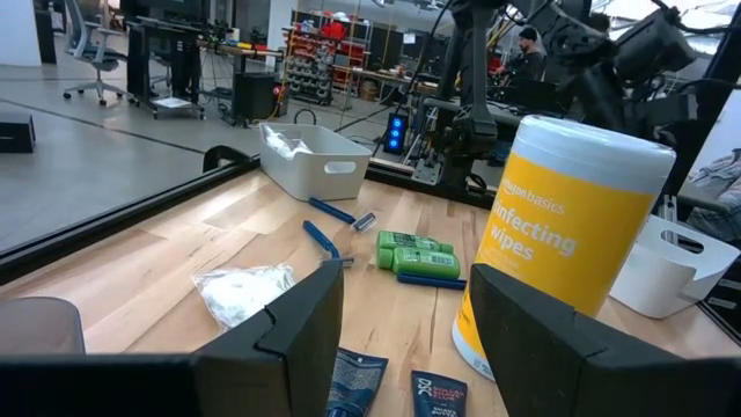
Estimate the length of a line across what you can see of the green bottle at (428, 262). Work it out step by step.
Actual size ≈ 8.6 cm
Opposite edges: (378, 258), (458, 265)
Size in the image = √((458 − 378)² + (265 − 258)²) = 80 px
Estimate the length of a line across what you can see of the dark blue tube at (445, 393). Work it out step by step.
Actual size ≈ 3.7 cm
Opposite edges: (413, 393), (466, 393)
Size in the image = 466 − 413 = 53 px
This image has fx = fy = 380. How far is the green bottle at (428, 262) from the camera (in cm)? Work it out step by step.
Depth = focal length × actual size / size in the image = 380 × 8.6 / 80 = 40.9 cm
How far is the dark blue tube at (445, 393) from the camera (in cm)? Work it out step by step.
Depth = focal length × actual size / size in the image = 380 × 3.7 / 53 = 26.5 cm
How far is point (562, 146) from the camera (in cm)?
21.5
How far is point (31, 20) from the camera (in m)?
3.33
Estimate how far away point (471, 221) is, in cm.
56.7
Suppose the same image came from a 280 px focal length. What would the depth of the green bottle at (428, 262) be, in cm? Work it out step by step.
Depth = focal length × actual size / size in the image = 280 × 8.6 / 80 = 30.1 cm
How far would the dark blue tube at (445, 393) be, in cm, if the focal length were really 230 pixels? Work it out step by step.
Depth = focal length × actual size / size in the image = 230 × 3.7 / 53 = 16.1 cm
